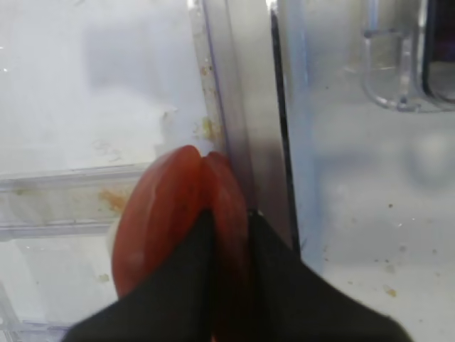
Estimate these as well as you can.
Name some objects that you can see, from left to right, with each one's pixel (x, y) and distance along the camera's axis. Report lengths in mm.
clear plastic container: [92, 92]; 164 mm
clear plastic container: [374, 185]; 150 mm

